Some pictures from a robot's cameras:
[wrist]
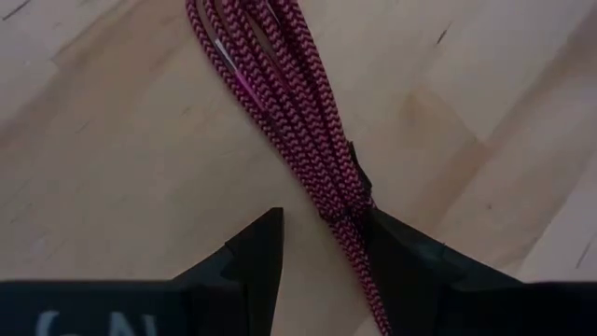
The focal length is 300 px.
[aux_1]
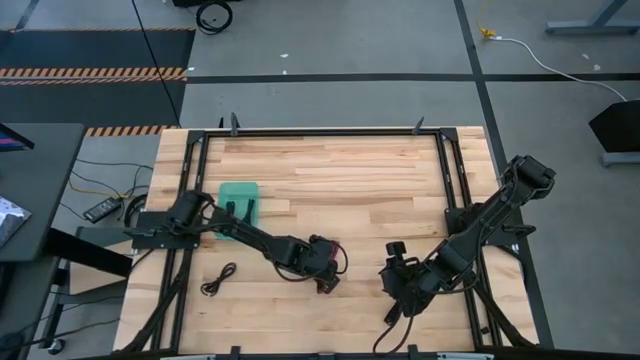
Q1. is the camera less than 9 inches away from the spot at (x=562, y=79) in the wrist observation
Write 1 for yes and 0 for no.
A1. 1

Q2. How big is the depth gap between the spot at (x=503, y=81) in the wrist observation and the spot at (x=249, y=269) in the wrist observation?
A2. 2.8 inches

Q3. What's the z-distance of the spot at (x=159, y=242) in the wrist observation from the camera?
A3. 4.0 inches

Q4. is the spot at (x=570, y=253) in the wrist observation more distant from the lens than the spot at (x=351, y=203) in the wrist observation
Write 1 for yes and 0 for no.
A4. 1

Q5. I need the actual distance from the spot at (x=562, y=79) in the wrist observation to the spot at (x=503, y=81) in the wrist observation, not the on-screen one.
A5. 1.4 inches

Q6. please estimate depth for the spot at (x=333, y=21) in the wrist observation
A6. 4.5 inches

